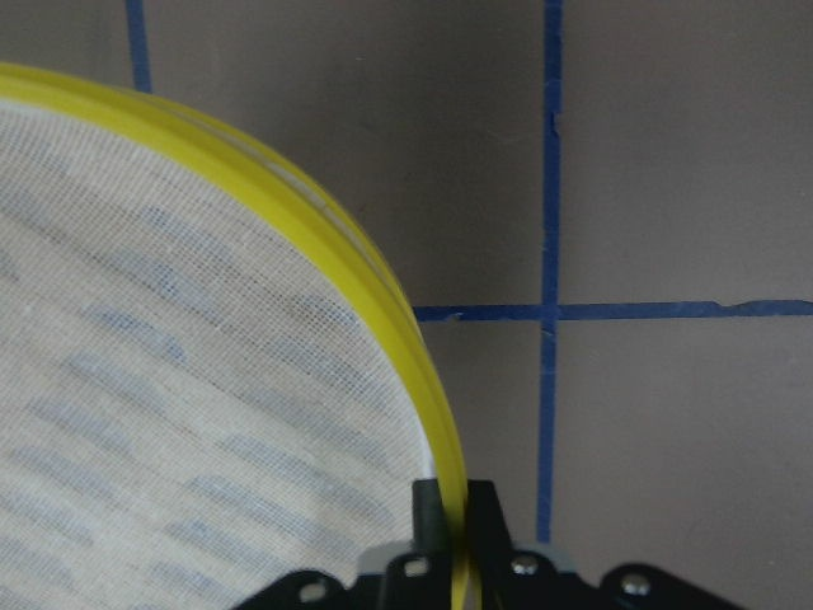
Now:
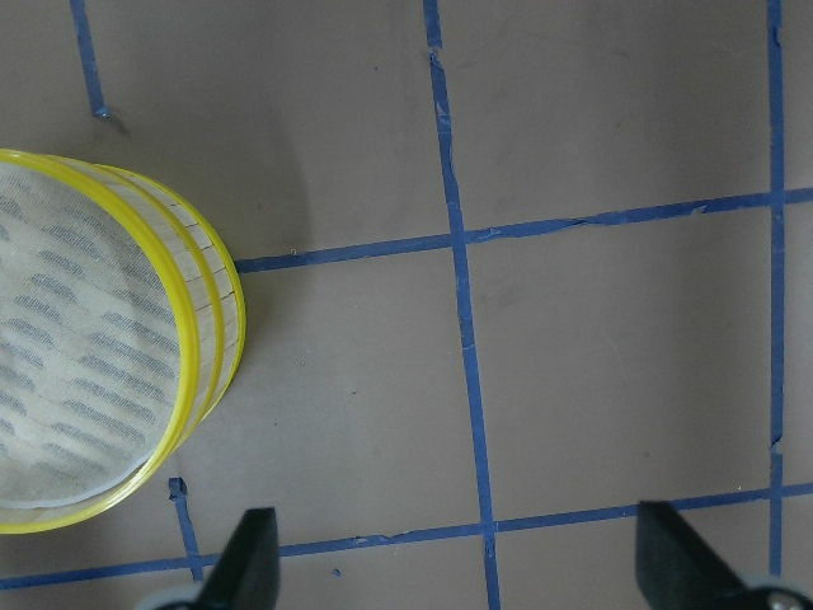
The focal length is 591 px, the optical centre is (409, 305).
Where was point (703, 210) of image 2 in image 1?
[459, 317]
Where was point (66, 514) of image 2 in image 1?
out of view
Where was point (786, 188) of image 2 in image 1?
[560, 302]
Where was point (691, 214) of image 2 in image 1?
[446, 320]
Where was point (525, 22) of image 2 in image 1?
[254, 80]
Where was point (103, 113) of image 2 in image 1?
out of view
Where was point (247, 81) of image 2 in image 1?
out of view
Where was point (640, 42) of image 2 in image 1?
[391, 116]
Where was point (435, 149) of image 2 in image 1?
hidden
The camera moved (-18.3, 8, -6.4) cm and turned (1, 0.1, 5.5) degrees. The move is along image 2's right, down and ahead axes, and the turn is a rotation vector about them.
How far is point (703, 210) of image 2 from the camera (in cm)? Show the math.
Same point in image 1: (459, 317)
Lens distortion: small
Corrected for the turn = (459, 317) rotated by (-1, -0.1, -5.5) degrees = (459, 323)
Parallax in x = 459 - 703 = -244 px
Pixels from centre = 459 - 409 = 50 px
Depth = (focal length · move right - pixels from centre · move ahead) / parallax = (591 · (-18.3) - 50 · (-6.4)) / (-244) = (-10815.3 - (-320)) / (-244) = -10495.3 / (-244) = 43.0 cm
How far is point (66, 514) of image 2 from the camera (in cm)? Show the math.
Same point in image 1: out of view, so can't triangulate
Estimated depth ≈ 36.7 cm
